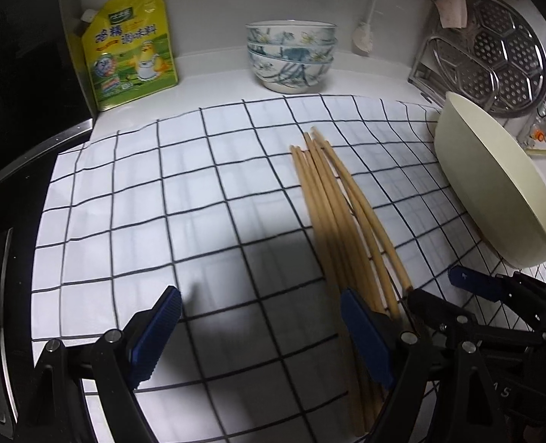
<question>Are the camera and the spot at 404,93 less than 8 inches apart? Return a boolean.</question>
<answer>False</answer>
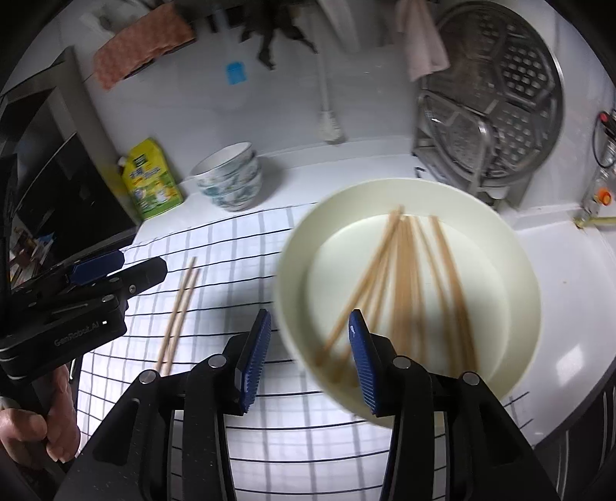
<question>Are the camera and the spot at 335,129 less than 30 inches apart? Return a boolean.</question>
<answer>True</answer>
